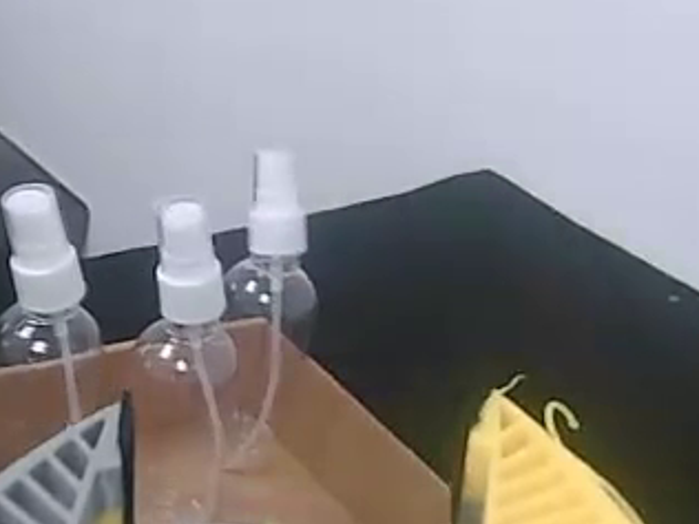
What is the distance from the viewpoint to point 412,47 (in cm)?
86.2

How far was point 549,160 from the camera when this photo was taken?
790 millimetres

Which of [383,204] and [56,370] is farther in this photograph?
[383,204]

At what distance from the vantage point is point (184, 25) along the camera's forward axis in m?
1.09

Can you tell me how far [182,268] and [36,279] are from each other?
0.232ft

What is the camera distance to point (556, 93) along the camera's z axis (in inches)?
30.41

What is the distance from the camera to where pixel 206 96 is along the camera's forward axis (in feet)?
3.57

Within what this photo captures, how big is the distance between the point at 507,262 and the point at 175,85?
55.1cm

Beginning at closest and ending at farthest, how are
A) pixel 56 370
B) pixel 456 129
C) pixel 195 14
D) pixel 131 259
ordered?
pixel 56 370 < pixel 131 259 < pixel 456 129 < pixel 195 14

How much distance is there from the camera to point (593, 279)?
2.349 feet

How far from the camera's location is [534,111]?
2.594ft

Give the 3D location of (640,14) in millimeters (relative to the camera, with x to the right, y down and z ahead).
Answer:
(197, -169, 713)

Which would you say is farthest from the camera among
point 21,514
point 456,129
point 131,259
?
point 456,129

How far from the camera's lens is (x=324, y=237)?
2.286 feet

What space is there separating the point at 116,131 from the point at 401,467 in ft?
3.00

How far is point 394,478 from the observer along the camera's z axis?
0.43 m

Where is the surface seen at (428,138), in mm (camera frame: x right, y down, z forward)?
(67, -106, 872)

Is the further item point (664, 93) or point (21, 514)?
point (664, 93)

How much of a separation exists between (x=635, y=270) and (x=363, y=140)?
29.2 cm

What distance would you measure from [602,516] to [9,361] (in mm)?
321

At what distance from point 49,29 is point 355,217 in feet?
2.46

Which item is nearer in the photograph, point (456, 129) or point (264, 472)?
point (264, 472)

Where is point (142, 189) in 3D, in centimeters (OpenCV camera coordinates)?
(-25.7, -9.1, 123.3)
